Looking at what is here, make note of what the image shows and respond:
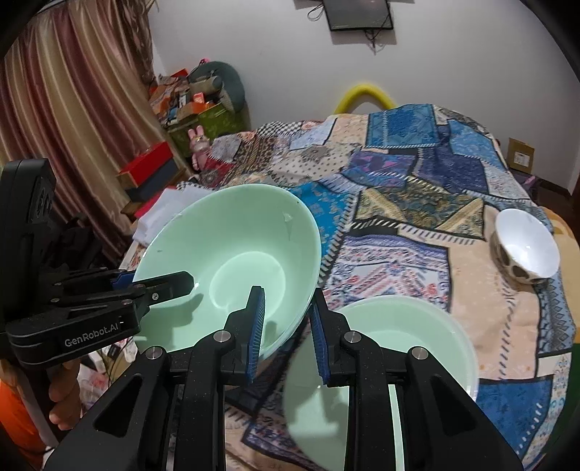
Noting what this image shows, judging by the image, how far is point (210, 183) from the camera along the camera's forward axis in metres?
0.915

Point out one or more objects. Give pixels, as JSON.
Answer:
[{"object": "curtain", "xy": [72, 108]}, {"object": "small white bowl", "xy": [525, 250]}, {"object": "pale green plate", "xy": [398, 347]}]

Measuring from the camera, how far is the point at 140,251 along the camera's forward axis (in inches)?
27.44

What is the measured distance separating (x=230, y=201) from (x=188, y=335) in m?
0.109

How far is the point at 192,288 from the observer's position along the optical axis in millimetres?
165

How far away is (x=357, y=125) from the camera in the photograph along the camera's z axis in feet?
2.373

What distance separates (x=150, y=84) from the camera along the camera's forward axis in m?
1.381

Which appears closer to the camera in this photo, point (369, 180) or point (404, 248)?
point (404, 248)

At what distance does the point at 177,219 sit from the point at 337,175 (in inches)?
14.03

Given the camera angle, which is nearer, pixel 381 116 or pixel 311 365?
pixel 311 365

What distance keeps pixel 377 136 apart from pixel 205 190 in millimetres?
623

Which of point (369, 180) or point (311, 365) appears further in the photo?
point (369, 180)

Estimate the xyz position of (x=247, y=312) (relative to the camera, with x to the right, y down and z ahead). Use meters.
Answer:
(-0.016, 0.031, 0.095)

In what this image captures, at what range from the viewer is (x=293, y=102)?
56.91 inches

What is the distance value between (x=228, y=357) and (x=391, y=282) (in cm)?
23.7

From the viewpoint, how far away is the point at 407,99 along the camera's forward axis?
1.103 meters

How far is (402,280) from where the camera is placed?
0.247 meters

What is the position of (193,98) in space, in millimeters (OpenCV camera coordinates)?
(-690, -1090, 1362)
